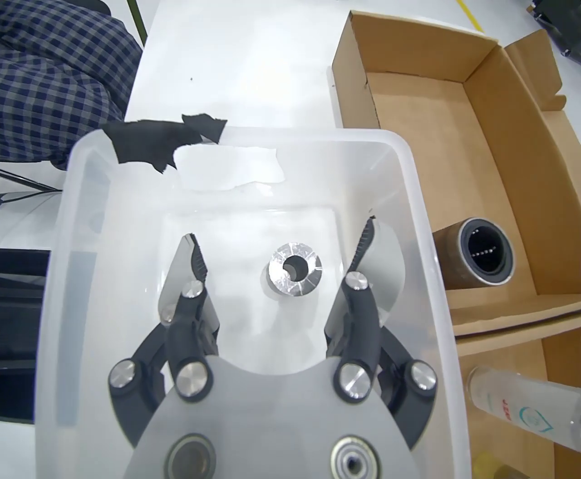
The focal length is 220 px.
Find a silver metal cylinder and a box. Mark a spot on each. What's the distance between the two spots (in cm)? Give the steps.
Silver metal cylinder: at (293, 270), depth ≈ 16.0 cm
Box: at (479, 114), depth ≈ 27.3 cm
Difference in the image plane ≈ 32.2 cm
Depth difference = 27.3 - 16.0 = 11.3 cm
Total distance = sqrt(difference in the image plane^2 + depth difference^2) = sqrt(32.2^2 + 11.3^2) = 34.1 cm
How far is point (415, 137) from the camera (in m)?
0.26
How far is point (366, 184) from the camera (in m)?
0.17
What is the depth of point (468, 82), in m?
0.28
